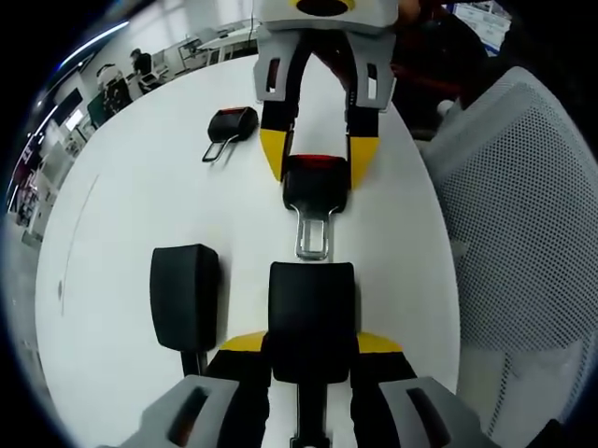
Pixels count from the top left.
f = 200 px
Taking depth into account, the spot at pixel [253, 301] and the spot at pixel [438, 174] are 22 centimetres apart.
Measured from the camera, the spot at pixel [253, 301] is 14 centimetres away.
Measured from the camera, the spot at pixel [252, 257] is 15 centimetres away.
